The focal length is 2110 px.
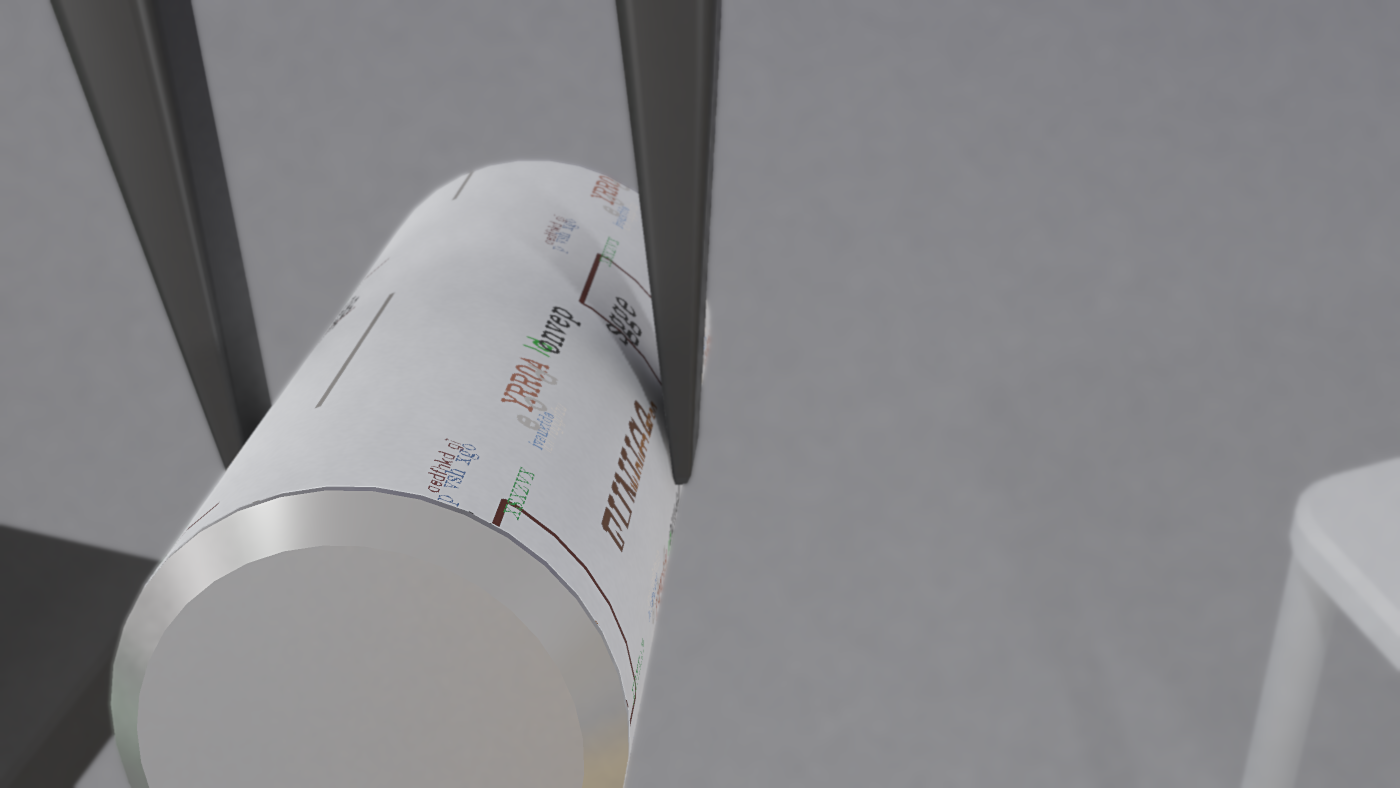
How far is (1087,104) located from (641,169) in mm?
2220

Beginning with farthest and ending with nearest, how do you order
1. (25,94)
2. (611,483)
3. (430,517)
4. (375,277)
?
(25,94), (375,277), (611,483), (430,517)

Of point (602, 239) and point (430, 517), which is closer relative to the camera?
point (430, 517)

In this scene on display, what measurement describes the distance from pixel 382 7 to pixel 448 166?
403mm

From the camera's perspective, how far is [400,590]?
203mm

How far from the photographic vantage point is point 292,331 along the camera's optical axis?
2042 mm

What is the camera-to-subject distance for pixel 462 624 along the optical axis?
0.204 meters

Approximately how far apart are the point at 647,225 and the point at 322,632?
0.070m

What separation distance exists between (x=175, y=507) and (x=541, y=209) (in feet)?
5.237

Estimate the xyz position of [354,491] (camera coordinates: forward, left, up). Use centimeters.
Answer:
(20.4, 3.3, -0.9)

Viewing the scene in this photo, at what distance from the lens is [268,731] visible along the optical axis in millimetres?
210

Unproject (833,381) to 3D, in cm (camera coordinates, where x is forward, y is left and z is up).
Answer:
(197.4, -12.5, 1.2)

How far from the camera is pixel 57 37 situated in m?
2.539

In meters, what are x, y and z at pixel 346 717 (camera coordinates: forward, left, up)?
(0.208, 0.035, -0.032)

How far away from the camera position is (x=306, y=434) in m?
0.221

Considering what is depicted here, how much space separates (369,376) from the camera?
235 mm

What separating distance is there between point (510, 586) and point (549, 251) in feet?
0.281

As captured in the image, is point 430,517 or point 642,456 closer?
point 430,517

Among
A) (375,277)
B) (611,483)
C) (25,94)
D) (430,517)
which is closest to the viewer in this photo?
(430,517)

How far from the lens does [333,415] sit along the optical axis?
224 mm

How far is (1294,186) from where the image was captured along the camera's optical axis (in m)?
2.256

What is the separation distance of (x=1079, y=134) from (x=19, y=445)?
1.175 metres
